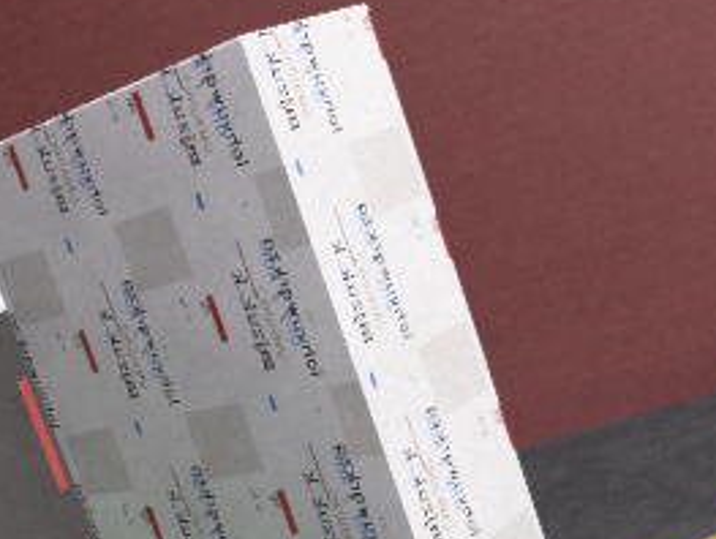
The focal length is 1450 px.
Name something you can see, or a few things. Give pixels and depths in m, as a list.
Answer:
- box (259,355): 0.440 m

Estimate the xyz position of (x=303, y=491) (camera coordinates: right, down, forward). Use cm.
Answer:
(-1.7, 6.9, 44.6)

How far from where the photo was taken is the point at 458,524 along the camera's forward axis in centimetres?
44.0

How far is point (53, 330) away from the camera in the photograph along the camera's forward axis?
0.498m

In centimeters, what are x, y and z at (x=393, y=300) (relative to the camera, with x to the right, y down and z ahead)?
(1.1, 1.0, 43.7)

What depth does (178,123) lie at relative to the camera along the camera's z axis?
0.433 metres

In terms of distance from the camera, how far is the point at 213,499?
0.473 m

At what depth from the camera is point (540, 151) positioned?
774mm

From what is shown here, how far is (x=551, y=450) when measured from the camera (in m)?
0.658

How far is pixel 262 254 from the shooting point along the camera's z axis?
1.403 ft

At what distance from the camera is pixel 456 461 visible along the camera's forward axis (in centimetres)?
44.5
